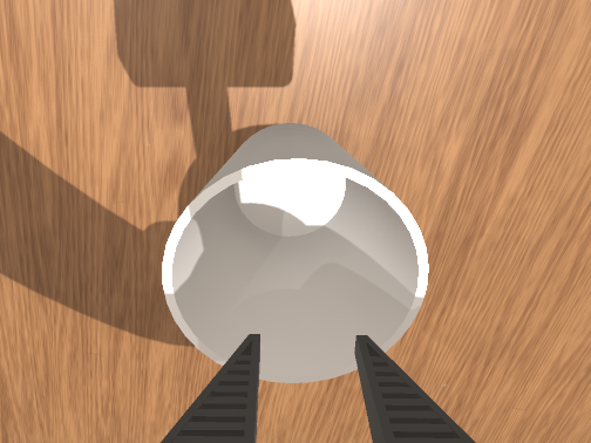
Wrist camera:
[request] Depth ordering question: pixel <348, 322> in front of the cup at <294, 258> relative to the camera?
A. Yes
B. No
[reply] A
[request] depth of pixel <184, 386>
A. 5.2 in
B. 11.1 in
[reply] B
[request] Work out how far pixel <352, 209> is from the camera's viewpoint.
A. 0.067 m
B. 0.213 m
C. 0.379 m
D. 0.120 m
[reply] B
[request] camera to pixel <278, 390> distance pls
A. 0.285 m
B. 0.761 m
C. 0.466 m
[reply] A
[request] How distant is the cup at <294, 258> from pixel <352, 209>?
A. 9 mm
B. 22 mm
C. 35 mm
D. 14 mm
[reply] C
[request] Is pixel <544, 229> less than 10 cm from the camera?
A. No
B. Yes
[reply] A
